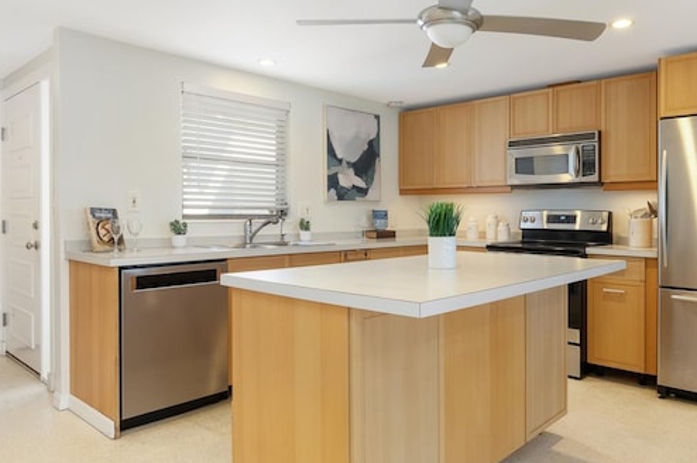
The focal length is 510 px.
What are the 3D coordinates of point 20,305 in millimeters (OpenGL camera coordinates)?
(-2508, -564, -4131)

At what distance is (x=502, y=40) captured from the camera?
10.4 feet

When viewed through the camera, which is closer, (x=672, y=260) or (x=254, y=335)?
(x=254, y=335)

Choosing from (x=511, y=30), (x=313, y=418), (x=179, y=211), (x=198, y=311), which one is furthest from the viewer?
(x=179, y=211)

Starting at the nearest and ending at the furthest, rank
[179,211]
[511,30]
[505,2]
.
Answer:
[511,30]
[505,2]
[179,211]

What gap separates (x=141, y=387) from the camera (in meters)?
2.92

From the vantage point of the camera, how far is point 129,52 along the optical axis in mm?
3379

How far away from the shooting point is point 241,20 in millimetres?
2904

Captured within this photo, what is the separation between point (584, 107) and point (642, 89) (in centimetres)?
44

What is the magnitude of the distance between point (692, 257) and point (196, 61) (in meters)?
3.60

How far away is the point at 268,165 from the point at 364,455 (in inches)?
118

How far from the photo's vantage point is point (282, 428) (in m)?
1.85

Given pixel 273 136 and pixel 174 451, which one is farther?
pixel 273 136

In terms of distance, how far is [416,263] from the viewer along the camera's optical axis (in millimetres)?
2427

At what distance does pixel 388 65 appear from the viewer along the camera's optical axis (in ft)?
12.3

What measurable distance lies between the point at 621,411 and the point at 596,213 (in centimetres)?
169

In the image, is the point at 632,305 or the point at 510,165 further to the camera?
the point at 510,165

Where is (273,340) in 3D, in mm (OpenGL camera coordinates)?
(-268, -394, -1875)

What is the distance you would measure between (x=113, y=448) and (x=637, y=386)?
3302 millimetres

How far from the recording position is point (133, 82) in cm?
341

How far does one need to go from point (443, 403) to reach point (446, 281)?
0.49m

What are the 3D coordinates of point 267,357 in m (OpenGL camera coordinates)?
(-0.29, -0.46, -1.91)

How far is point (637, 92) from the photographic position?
3.63 meters
